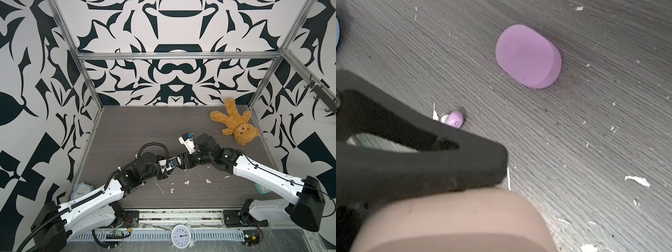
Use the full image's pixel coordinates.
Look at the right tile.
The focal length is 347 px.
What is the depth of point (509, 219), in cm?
9.0
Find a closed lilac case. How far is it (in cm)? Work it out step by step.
Position in the image: (527, 57)
Edge pixels: (499, 37), (558, 78)
Span in the image = sqrt((558 - 499)^2 + (78 - 37)^2) = 72 px
Real span ≈ 6.2 cm
Depth = focal length * real span / span in the image = 347 * 6.2 / 72 = 29.9 cm
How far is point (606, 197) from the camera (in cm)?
25.5
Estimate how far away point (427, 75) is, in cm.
39.5
